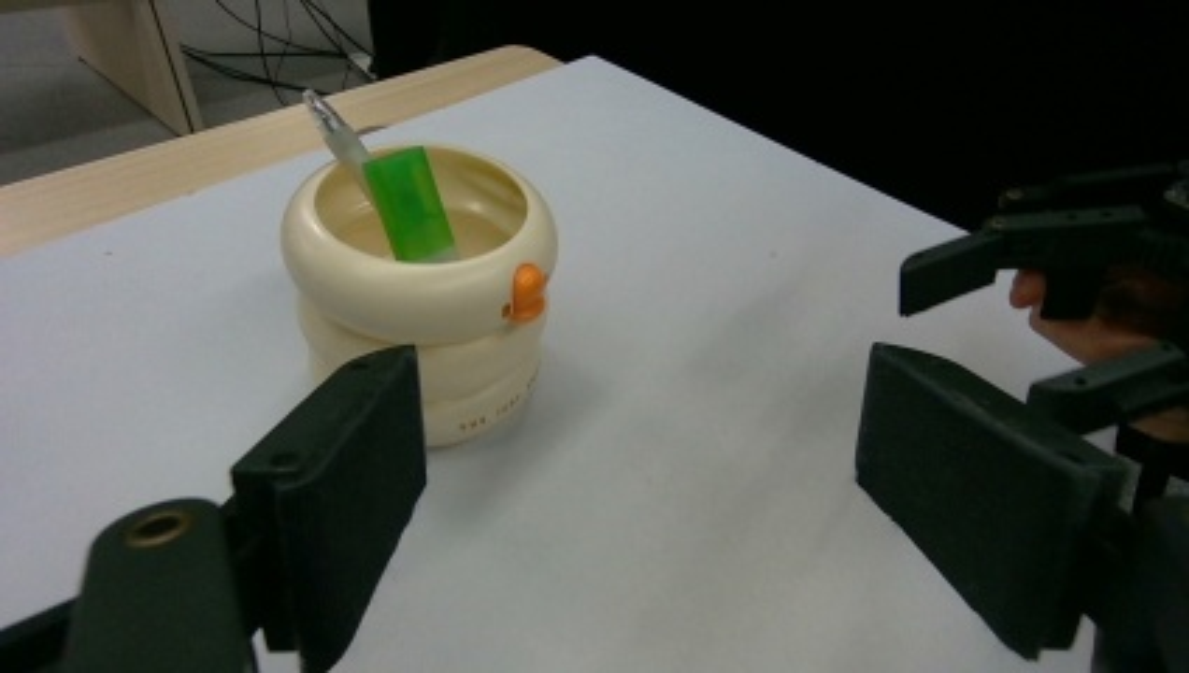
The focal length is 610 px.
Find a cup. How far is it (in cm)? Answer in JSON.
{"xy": [422, 301], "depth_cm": 20.2}
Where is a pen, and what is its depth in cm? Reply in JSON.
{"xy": [340, 138], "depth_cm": 22.5}
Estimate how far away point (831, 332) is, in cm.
37.0
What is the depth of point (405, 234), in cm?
23.1
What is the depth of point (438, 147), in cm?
25.7
